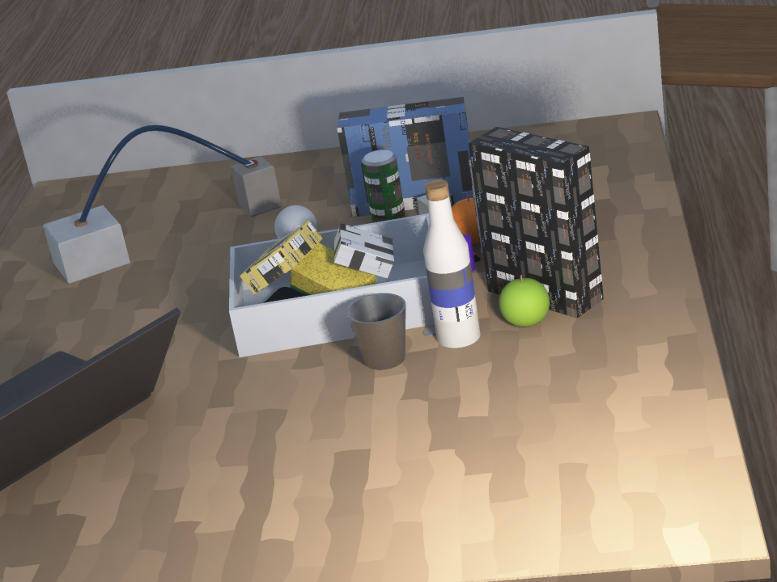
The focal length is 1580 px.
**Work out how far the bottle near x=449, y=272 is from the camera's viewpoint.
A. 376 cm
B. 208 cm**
B. 208 cm

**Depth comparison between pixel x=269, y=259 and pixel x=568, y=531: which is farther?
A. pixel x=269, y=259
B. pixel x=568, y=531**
A. pixel x=269, y=259

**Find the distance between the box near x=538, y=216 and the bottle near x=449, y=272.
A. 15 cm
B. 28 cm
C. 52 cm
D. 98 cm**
A. 15 cm

